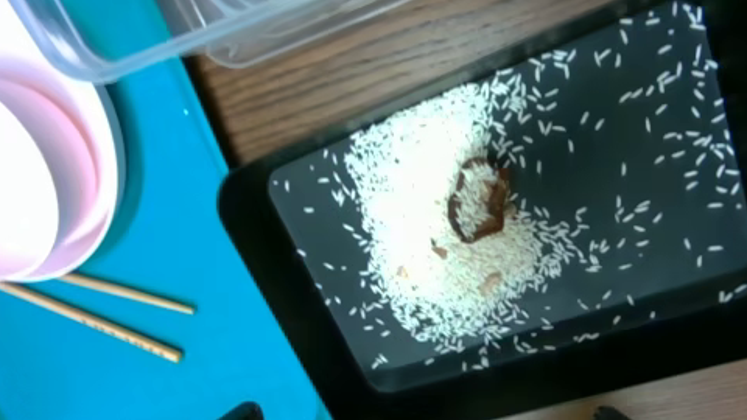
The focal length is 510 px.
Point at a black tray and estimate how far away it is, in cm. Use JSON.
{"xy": [679, 333], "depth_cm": 28.7}
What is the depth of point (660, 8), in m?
0.24
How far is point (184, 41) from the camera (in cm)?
17.4
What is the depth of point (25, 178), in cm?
31.5
